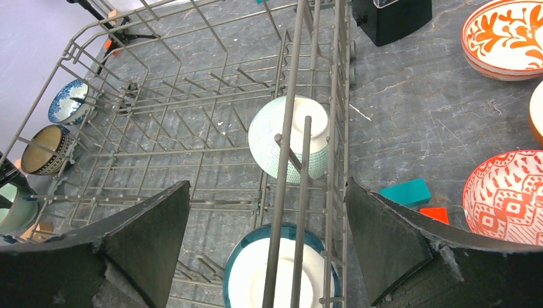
The additional distance from the camera to the red-lattice bowl at (506,192), beyond point (389,224), is 19.5 centimetres.
The depth of point (271,185) is 40.9 centimetres.
The real-world distance between point (472,111) and point (88,112) is approximately 66.2 centimetres.
